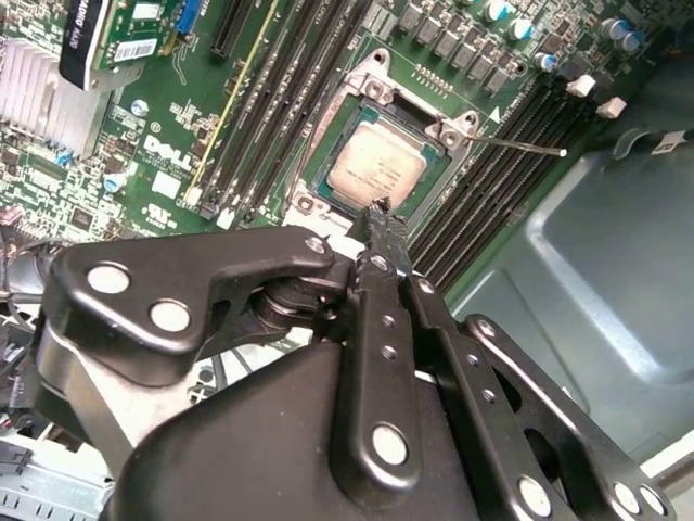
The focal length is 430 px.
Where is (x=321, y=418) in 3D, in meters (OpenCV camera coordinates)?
(-0.004, 0.026, 0.070)

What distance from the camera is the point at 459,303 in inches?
10.64

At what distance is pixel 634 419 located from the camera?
5.61 inches

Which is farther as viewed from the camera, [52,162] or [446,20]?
[52,162]

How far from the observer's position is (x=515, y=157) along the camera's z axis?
0.744ft

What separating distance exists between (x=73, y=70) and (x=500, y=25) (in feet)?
0.591

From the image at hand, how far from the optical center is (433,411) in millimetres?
85

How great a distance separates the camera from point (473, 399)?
81 millimetres

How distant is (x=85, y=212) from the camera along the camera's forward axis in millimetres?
246

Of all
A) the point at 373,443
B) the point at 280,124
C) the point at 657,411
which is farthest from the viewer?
the point at 280,124

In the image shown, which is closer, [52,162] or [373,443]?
[373,443]

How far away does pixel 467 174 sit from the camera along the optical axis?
233 mm

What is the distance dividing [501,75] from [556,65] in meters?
0.029

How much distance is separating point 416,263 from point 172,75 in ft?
0.545

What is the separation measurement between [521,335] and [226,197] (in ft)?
0.554

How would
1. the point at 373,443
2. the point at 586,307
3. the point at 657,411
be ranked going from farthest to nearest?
the point at 586,307 > the point at 657,411 > the point at 373,443

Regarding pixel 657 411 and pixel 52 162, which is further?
pixel 52 162

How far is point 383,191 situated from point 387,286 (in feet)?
0.411

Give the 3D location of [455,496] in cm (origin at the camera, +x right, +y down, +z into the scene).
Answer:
(1.8, 3.8, 6.8)

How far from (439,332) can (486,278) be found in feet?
0.552

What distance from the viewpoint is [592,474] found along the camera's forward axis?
8.4 cm

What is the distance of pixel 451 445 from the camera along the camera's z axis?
0.257 ft

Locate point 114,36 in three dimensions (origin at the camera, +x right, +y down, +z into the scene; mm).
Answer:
(-78, -74, 142)
